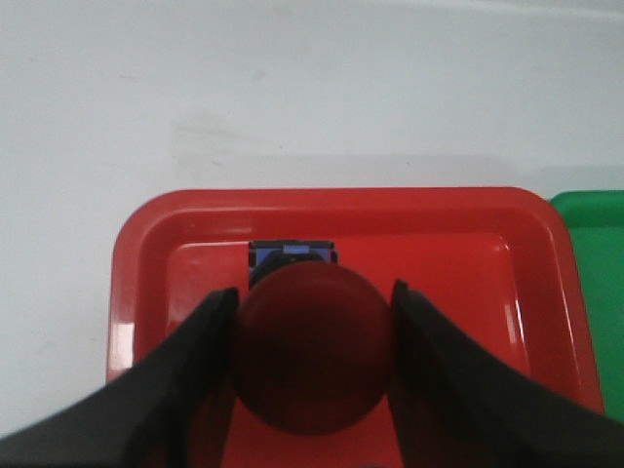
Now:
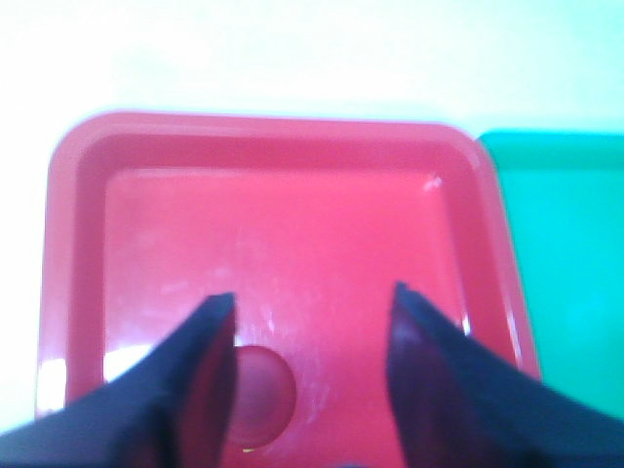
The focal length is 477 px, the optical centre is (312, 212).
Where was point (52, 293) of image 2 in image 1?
hidden
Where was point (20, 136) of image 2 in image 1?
[85, 198]
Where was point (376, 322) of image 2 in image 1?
hidden
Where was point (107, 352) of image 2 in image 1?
hidden
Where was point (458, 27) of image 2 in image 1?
[534, 62]
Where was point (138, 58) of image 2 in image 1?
[199, 110]
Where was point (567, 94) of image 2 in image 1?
out of view
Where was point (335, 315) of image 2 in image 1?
hidden
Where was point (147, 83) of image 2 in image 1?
[208, 137]
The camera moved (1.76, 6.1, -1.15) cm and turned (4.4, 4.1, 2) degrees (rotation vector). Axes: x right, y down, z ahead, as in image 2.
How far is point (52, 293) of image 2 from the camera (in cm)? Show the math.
Match in image 1: hidden, so can't triangulate
Depth by eye ≈ 22.5 cm
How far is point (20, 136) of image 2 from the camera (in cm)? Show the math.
Match in image 1: (85, 198)
Lens distortion: small
Without the rotation = (85, 198) rotated by (-4.4, -4.1, -2) degrees = (42, 244)
Parallax in y = 244 - 136 = 108 px
Pixels from centre = 244 - 212 = 32 px
Depth = (focal length × move down - pixels from centre × move ahead) / parallax = (477 × 6.1 - 32 × (-1.15)) / 108 = (2909.7 - (-36.8)) / 108 = 2946.5 / 108 = 27.3 cm
